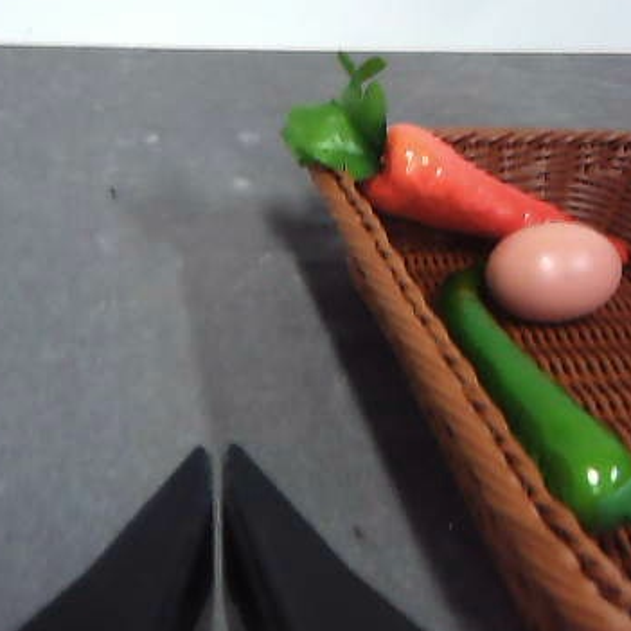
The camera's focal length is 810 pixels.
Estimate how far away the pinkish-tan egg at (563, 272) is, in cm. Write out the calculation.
Physical size: about 5.6 cm
Endpoints: (486, 272), (621, 272)
Size in pixels = 621 - 486 = 135 px
Distance = focal length * physical size / size in pixels = 810 * 5.6 / 135 = 33.6 cm
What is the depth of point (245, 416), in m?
0.325
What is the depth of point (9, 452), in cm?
30.1
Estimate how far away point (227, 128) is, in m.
0.583
